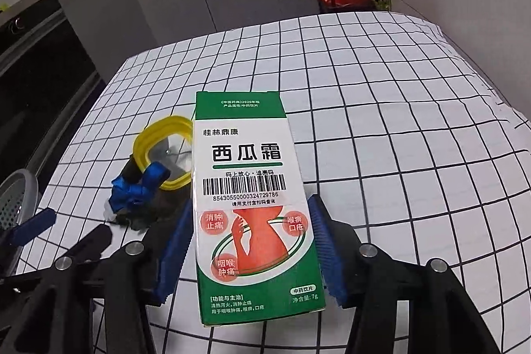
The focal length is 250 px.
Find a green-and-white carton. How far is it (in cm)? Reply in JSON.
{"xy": [257, 258], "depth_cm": 9.4}
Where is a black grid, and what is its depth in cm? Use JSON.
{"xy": [411, 151], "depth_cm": 20.9}
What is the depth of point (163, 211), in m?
0.23
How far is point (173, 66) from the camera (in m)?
0.47
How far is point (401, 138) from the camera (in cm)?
22.2
